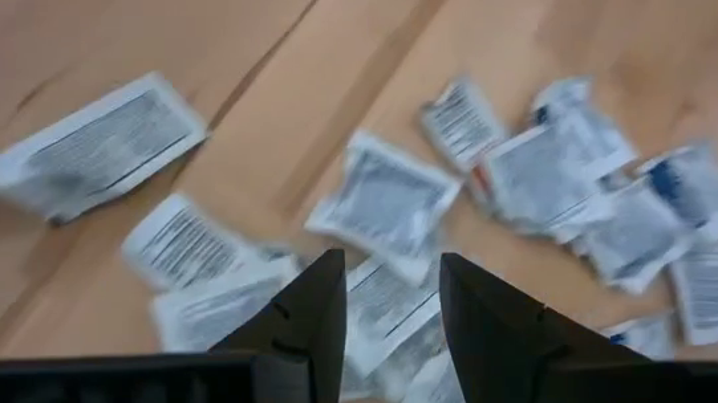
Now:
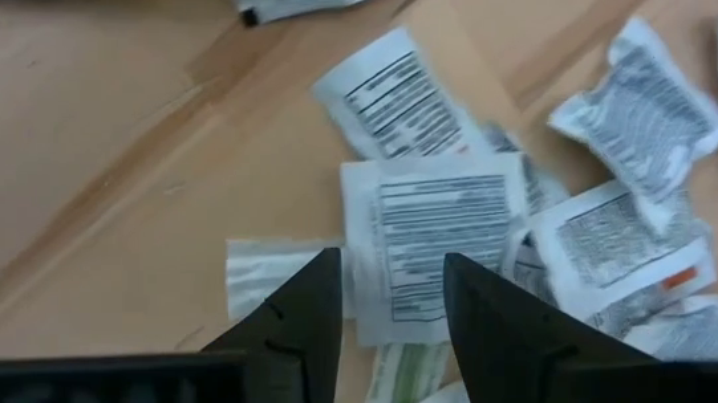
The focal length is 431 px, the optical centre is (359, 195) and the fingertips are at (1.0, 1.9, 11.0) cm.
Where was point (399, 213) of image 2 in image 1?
[203, 325]
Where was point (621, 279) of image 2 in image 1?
[398, 326]
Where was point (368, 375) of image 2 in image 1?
out of view
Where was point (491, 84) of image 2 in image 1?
[259, 209]
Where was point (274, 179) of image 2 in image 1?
[100, 328]
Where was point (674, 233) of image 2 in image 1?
[432, 278]
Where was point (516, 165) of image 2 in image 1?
[289, 265]
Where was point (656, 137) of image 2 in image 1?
[400, 208]
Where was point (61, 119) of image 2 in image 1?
out of view
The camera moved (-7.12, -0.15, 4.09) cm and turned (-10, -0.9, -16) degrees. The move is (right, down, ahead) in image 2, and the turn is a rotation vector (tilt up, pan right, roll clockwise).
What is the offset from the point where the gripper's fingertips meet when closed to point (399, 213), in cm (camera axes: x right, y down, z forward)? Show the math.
In image 1: (203, 325)
Lens distortion: small
With the camera's turn undone = (203, 325) rotated by (10, 0.9, 16) degrees = (196, 202)
Disparity in x = 196 − 399 = -203 px
Pixels from centre = 196 − 359 = -163 px
Depth = (focal length × move right − pixels from centre × move ahead) / disparity = (431 × (-7.12) − (-163) × 4.09) / (-203) = (-3068.72 − (-666.67)) / (-203) = -2402.05 / (-203) = 11.8 cm
Right of the camera = (x − centre x) × depth / focal length = (399 − 359) × 11.8 / 431 = 1.1 cm
Down from the camera = (y − centre y) × depth / focal length = (213 − 195) × 11.8 / 431 = 0.5 cm
From the fingertips = (right, down, depth) − fingertips = (1.1, 0.5, 11.8) − (1.0, 1.9, 11.0) = (0.1, -1.4, 0.8) cm
Between the fingers? maybe
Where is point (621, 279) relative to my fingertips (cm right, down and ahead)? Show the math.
In image 1: (398, 326)
Lens distortion: small
With the camera's turn undone = (398, 326) rotated by (10, 0.9, 16) degrees = (377, 254)
Disparity in x = 377 − 621 = -244 px
Pixels from centre = 377 − 359 = 18 px
Depth = (focal length × move right − pixels from centre × move ahead) / disparity = (431 × (-7.12) − 18 × 4.09) / (-244) = (-3068.72 − 73.62) / (-244) = -3142.34 / (-244) = 12.9 cm
Right of the camera = (x − centre x) × depth / focal length = (621 − 359) × 12.9 / 431 = 7.8 cm
Down from the camera = (y − centre y) × depth / focal length = (279 − 195) × 12.9 / 431 = 2.5 cm
From the fingertips = (right, down, depth) − fingertips = (7.8, 2.5, 12.9) − (1.0, 1.9, 11.0) = (6.8, 0.6, 1.9) cm
Between the fingers? no
